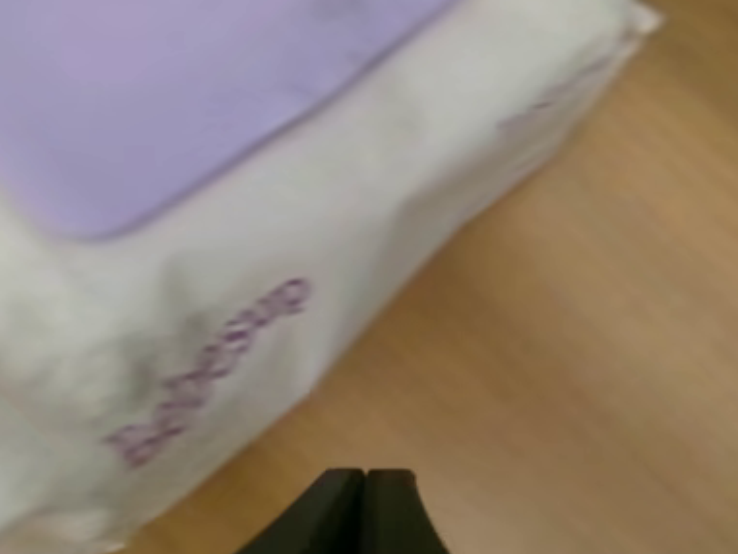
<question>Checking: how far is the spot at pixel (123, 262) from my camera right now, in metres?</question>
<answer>0.140</answer>
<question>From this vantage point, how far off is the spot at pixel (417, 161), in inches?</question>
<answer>6.3</answer>
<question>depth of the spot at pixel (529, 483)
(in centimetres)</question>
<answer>21.0</answer>
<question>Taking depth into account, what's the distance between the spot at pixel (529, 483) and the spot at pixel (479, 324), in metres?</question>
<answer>0.048</answer>
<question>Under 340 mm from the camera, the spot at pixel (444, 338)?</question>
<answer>Yes</answer>
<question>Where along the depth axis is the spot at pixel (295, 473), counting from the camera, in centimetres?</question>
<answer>20.5</answer>
